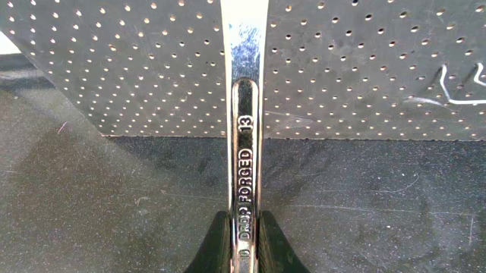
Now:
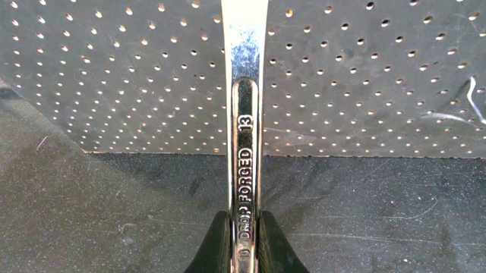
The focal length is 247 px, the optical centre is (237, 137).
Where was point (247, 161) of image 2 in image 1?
moved
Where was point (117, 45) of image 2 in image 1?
[141, 34]
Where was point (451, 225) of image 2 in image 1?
[429, 197]
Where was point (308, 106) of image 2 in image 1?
[305, 91]
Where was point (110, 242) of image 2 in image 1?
[127, 213]
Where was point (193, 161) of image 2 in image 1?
[201, 143]
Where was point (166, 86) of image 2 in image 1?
[181, 72]
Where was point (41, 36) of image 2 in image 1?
[76, 26]
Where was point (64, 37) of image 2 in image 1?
[96, 28]
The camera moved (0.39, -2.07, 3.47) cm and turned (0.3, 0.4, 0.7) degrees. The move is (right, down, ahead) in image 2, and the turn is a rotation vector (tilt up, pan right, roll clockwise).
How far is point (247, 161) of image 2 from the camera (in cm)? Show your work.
Match in image 1: it moved, so can't triangulate
Depth ≈ 8.0 cm
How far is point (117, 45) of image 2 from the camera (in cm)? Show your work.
Match in image 1: (141, 34)
Lens distortion: small
Corrected for the turn = (141, 34) rotated by (-0.3, -0.4, -0.7) degrees = (138, 36)
Disparity in x = 138 − 117 = 21 px
Pixels from centre = 138 − 237 = -99 px
Depth = (focal length × move right − pixels from centre × move ahead) ÷ disparity = (247 × 0.39 − (-99) × 3.47) ÷ 21 = (96.33 − (-343.53)) ÷ 21 = 439.86 ÷ 21 = 20.9 cm
